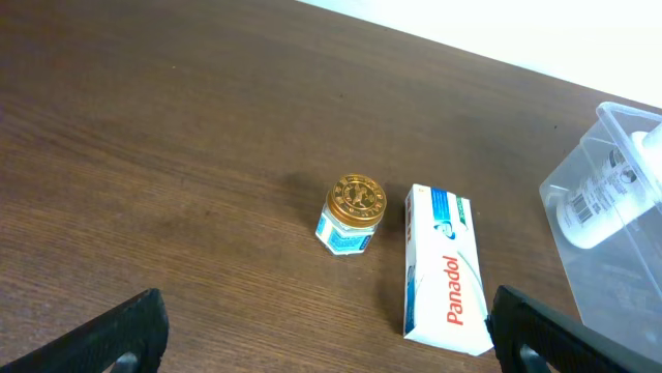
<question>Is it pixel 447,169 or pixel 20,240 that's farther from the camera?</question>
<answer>pixel 447,169</answer>
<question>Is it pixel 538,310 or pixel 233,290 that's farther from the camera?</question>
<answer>pixel 233,290</answer>
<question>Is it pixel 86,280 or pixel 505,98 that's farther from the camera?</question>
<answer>pixel 505,98</answer>
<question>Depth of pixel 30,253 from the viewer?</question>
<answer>approx. 0.208 m</answer>
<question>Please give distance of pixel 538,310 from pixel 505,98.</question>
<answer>approx. 0.471 m</answer>
